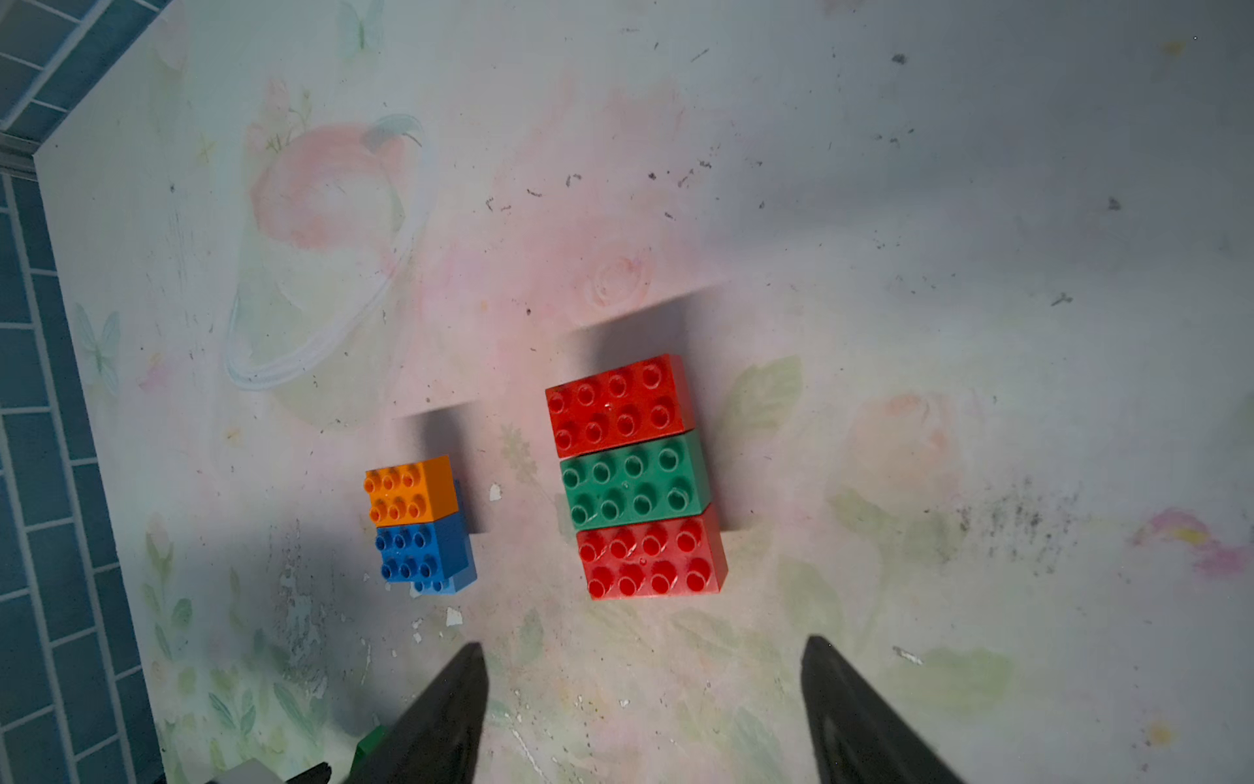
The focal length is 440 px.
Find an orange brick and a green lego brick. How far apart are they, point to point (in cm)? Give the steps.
Orange brick: at (411, 491), depth ~ 25.1 cm
Green lego brick: at (637, 483), depth ~ 19.4 cm
Difference in the image plane ~ 12.9 cm
Depth difference = 25.1 - 19.4 = 5.7 cm
Distance = sqrt(difference in the image plane**2 + depth difference**2) = sqrt(12.9**2 + 5.7**2) = 14.1 cm
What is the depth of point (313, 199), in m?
0.32
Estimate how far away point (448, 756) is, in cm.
7.7
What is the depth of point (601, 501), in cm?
19.7
